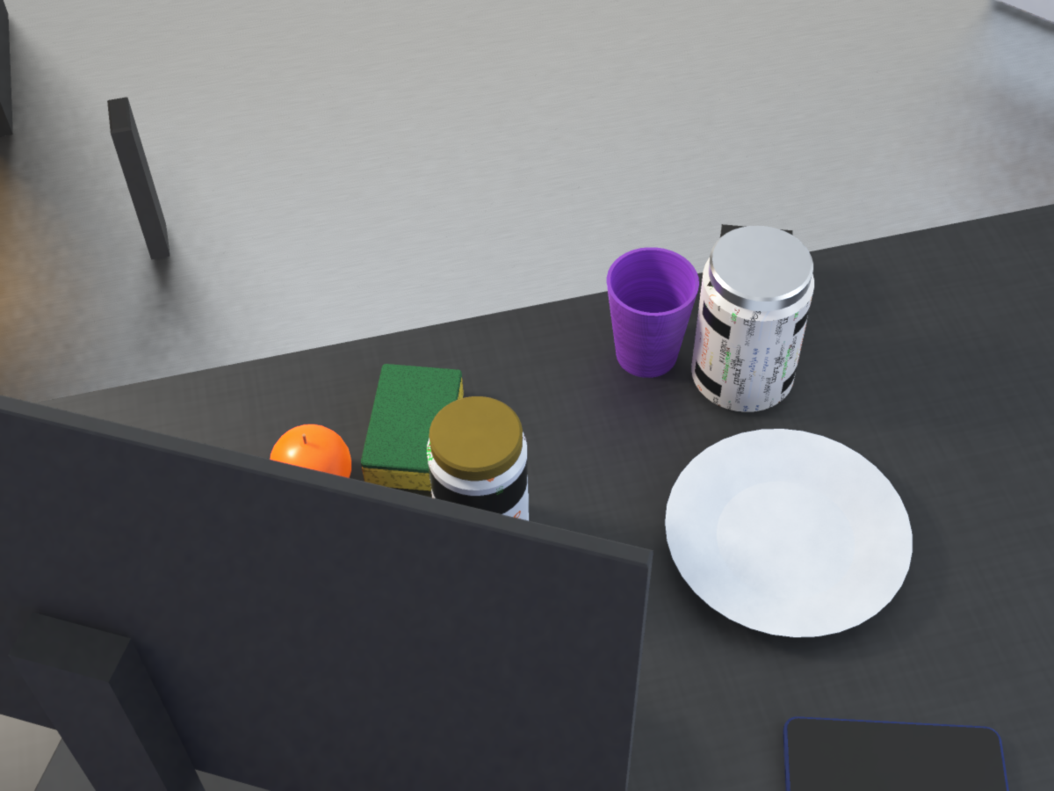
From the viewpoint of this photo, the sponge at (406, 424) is 110.5 centimetres away.
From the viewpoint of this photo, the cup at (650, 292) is 116.5 centimetres away.
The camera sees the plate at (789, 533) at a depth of 107.1 centimetres.
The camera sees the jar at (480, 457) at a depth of 96.1 centimetres.
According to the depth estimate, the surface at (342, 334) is 231.5 centimetres from the camera.
